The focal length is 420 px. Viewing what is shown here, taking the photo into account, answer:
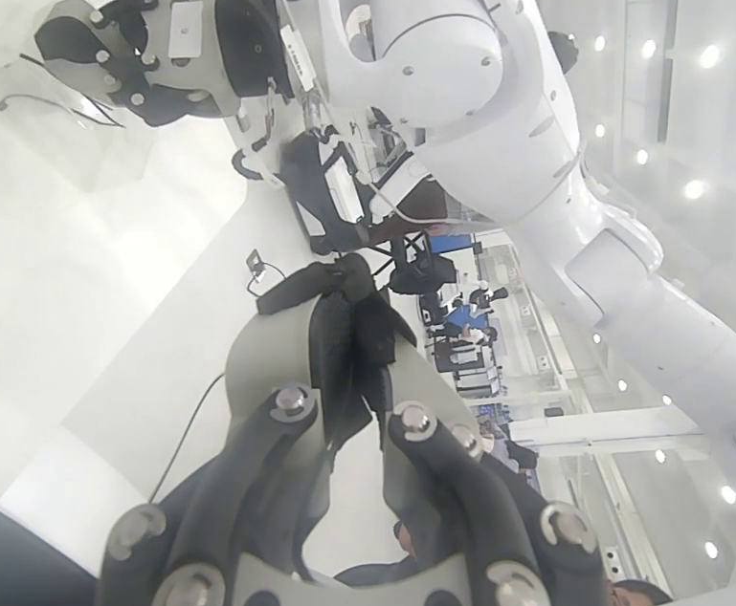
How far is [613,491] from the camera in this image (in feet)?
16.240

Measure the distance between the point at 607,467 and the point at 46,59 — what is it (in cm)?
615.6

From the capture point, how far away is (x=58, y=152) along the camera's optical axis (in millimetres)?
292

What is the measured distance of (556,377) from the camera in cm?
547.4

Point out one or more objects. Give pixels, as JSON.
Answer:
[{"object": "clear box", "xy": [90, 145]}]

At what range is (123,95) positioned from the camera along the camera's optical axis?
27.0 centimetres

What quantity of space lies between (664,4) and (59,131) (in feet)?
20.867

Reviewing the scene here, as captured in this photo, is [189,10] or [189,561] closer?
[189,561]

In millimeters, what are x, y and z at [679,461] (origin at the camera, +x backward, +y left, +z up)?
(-4785, -3473, -1783)

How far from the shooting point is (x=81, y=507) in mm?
578

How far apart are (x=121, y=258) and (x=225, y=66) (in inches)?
6.40

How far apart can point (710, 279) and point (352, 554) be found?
480.9 cm

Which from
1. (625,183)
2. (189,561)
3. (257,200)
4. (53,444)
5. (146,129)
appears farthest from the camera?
(625,183)

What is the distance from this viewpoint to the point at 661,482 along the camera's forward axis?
4.782 meters

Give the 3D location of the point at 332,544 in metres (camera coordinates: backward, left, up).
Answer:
(-2.172, 0.185, -1.250)

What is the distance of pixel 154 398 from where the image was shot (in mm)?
1192

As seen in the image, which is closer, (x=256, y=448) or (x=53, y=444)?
(x=256, y=448)

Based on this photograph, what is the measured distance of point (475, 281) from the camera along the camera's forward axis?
544.5 cm
